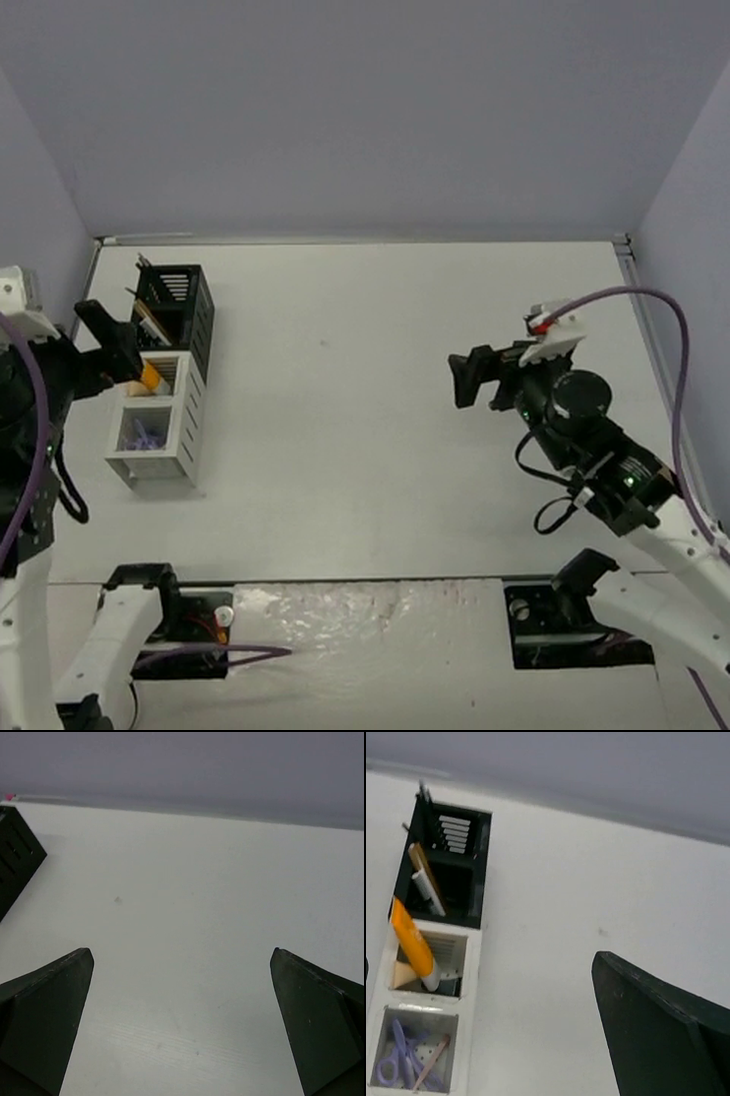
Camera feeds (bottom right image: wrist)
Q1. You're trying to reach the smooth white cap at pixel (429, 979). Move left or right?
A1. left

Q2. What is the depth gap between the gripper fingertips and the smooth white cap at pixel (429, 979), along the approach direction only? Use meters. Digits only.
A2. 0.134

